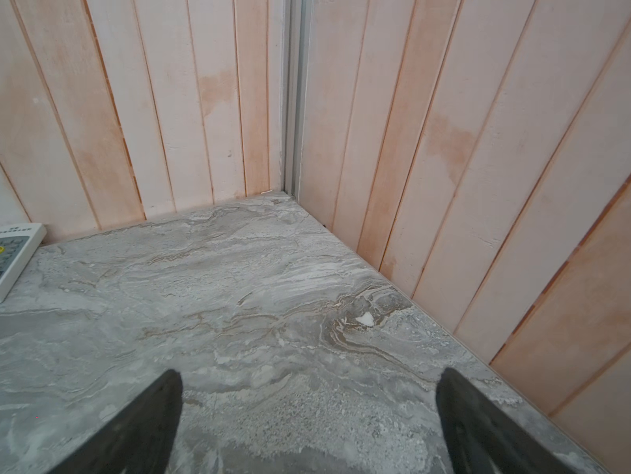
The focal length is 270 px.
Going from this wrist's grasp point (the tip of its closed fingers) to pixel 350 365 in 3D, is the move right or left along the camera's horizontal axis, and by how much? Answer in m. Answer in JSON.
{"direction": "right", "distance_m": 0.035}

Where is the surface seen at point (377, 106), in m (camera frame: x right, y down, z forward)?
(0.085, -0.168, 0.364)

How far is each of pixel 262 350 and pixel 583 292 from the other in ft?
1.00

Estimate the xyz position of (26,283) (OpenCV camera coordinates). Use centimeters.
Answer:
(-34.6, 5.2, 31.3)

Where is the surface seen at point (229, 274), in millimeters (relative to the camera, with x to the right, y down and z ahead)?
(-117, 47, 358)

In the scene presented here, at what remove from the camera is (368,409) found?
236mm

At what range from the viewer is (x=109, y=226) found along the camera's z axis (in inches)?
16.41

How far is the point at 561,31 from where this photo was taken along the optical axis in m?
0.21

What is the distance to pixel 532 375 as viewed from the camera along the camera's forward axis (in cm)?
29.5

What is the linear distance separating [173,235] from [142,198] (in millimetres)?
86

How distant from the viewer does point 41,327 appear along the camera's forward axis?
0.27m

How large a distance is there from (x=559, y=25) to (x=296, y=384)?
0.35m

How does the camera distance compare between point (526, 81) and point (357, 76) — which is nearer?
point (526, 81)

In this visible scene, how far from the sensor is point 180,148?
424 mm

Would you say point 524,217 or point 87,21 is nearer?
point 524,217

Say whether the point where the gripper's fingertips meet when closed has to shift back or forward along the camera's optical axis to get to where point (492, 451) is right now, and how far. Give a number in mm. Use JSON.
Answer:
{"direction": "back", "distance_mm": 27}

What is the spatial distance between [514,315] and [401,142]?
0.23 m

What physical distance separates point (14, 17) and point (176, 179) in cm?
22.7

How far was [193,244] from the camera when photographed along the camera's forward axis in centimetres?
39.7

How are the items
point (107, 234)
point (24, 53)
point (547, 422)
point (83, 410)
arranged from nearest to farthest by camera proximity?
1. point (83, 410)
2. point (547, 422)
3. point (24, 53)
4. point (107, 234)

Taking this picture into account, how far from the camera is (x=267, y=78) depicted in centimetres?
45.3

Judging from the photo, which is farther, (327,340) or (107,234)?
(107,234)

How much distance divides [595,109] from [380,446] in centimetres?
29.8

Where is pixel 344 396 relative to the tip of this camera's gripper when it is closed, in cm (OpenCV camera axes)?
(2.7, 8.6, 14.8)

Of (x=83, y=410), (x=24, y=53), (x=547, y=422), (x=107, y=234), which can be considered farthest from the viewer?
(x=107, y=234)

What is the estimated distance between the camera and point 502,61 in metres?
0.24

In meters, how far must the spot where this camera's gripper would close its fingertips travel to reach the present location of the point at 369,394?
0.18
